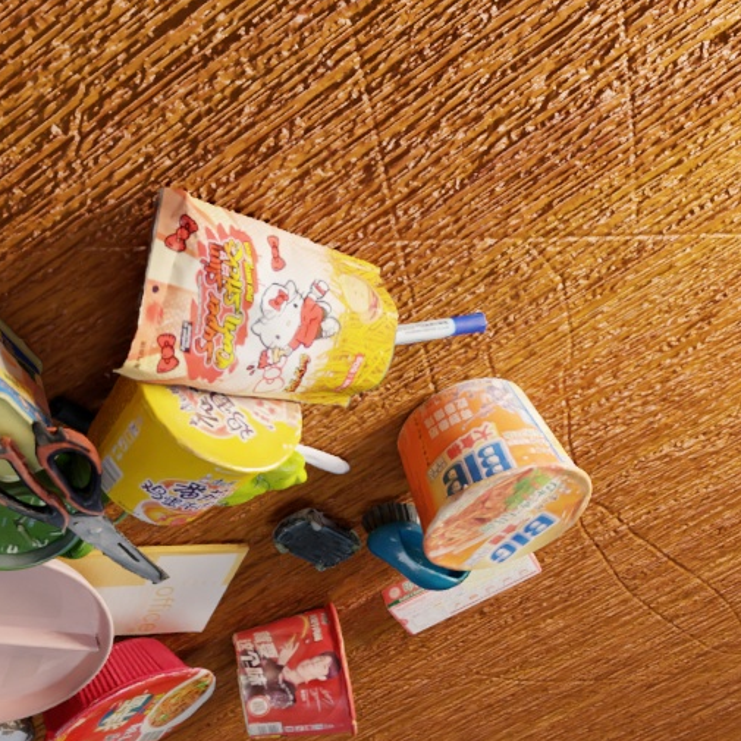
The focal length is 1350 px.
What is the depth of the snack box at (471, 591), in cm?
140.8
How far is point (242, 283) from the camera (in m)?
0.901
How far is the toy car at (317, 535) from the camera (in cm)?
124.6
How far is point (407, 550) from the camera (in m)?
1.258
